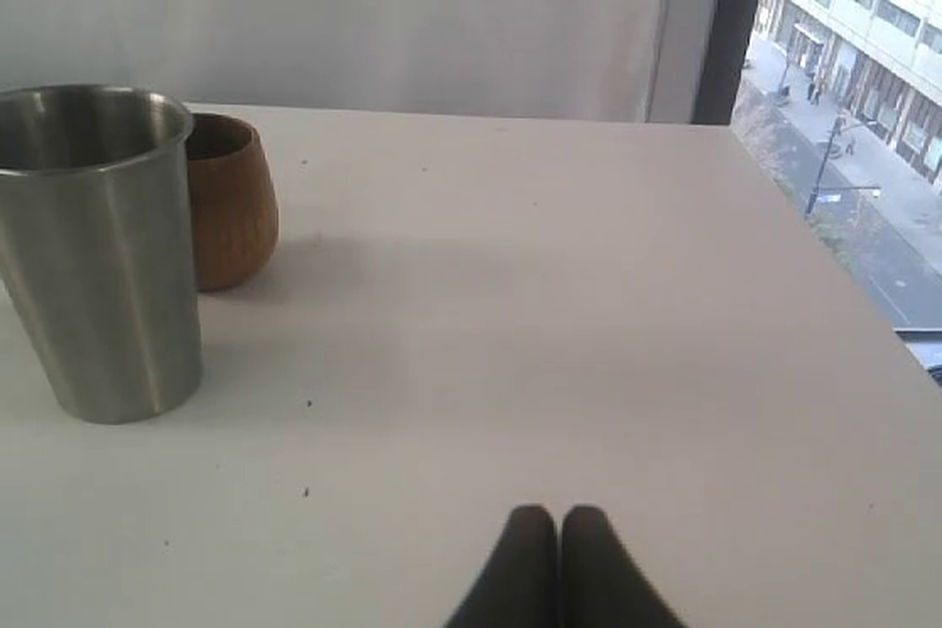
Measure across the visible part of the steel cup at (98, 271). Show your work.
Physical size ≈ 15.0 cm
Endpoints: (91, 87), (105, 422)
Size in the image = √((105 - 91)² + (422 - 87)²) = 335 px
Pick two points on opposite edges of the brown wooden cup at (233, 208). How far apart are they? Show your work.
Physical size ≈ 9.3 cm
Endpoints: (226, 118), (240, 282)
Size in the image = √((240 - 226)² + (282 - 118)²) = 165 px
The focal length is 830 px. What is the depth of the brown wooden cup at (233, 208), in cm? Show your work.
Depth = focal length × physical size / size in the image = 830 × 9.3 / 165 = 46.8 cm
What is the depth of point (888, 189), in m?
1.756
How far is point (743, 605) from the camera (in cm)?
34.0
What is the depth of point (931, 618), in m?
0.345
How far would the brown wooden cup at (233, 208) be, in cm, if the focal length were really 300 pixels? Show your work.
Depth = focal length × physical size / size in the image = 300 × 9.3 / 165 = 16.9 cm
